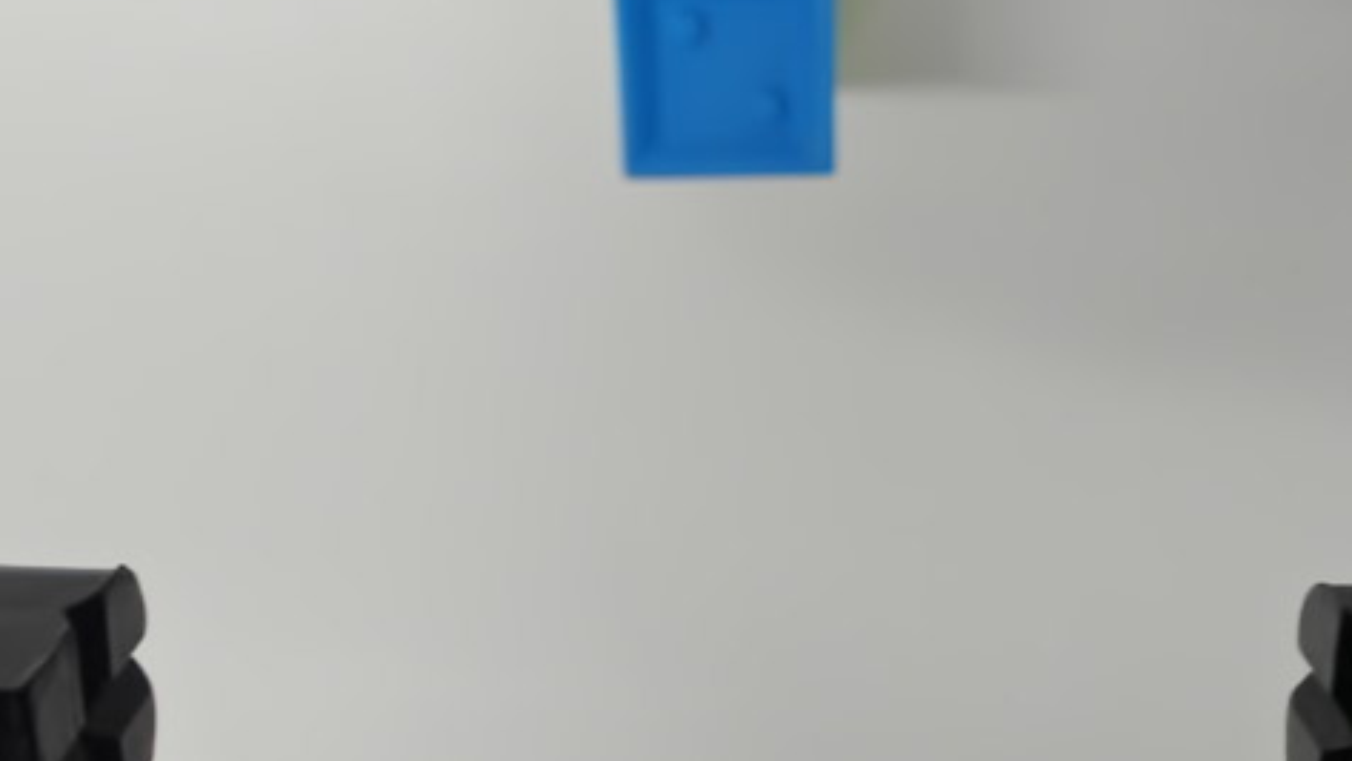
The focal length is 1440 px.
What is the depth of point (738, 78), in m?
0.354
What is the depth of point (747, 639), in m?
0.514
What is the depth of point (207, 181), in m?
0.466
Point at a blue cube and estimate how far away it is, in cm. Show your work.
Position in the image: (724, 21)
Edge pixels: (622, 58), (834, 54)
Apparent size = sqrt((834 - 622)^2 + (58 - 54)^2) = 212 px
Real size: about 5.1 cm
Depth = focal length * real size / apparent size = 1440 * 5.1 / 212 = 34.6 cm
